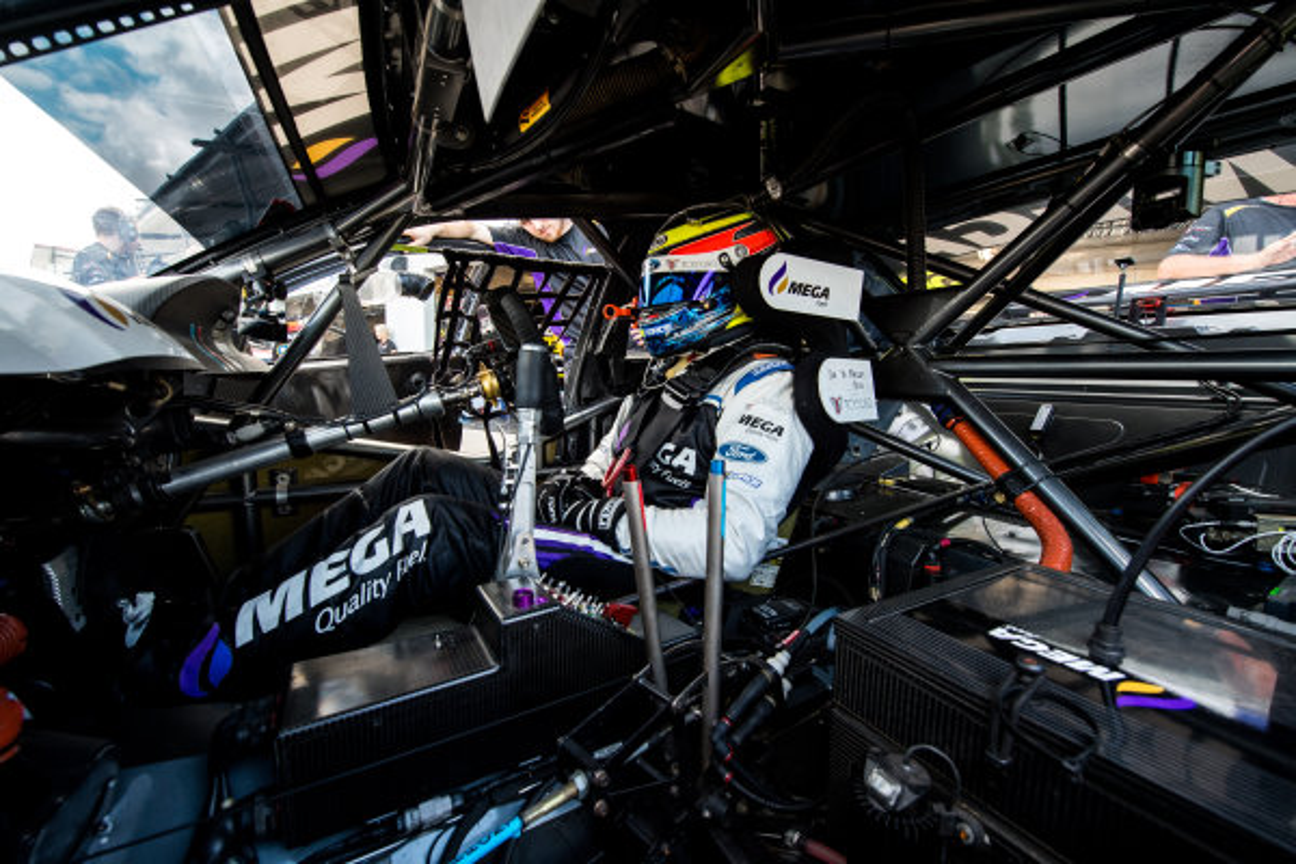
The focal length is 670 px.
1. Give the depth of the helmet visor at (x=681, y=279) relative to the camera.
1.24 m.
